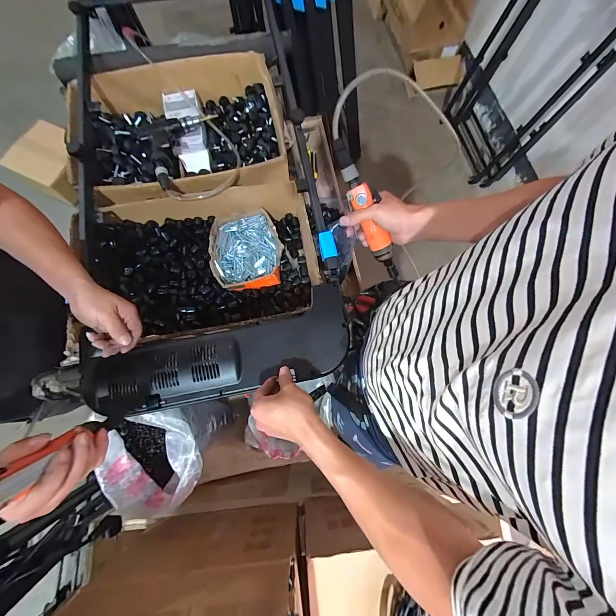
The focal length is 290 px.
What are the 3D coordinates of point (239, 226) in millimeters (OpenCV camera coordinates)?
(-176, -212, 760)

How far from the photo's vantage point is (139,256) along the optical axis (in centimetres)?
70.6

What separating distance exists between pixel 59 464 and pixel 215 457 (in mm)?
558

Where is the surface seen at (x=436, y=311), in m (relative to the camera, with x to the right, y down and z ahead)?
(0.138, 0.004, 0.314)

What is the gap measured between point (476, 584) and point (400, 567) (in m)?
0.089

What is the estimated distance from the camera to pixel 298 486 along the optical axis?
82.6 cm

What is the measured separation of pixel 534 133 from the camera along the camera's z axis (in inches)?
56.84

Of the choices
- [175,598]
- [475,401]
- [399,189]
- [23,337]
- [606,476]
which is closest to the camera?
[606,476]

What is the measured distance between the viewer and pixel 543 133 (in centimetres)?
144.8

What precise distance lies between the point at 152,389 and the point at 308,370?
272mm

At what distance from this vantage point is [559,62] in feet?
4.740

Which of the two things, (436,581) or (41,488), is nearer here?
(436,581)

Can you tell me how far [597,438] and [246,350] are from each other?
0.461 meters

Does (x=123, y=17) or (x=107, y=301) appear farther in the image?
(x=123, y=17)

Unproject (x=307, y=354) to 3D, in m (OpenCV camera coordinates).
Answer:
(0.000, 0.084, 0.531)

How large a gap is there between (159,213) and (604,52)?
1707mm

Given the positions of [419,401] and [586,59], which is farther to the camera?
[586,59]

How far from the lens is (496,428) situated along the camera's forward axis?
0.198 meters

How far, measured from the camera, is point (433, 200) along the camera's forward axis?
72.63 inches

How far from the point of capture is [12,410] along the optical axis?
0.639 m

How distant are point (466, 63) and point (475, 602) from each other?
275.3 cm

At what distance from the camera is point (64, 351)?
1.882ft

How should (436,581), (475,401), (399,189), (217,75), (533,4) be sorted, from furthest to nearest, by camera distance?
(399,189)
(533,4)
(217,75)
(436,581)
(475,401)
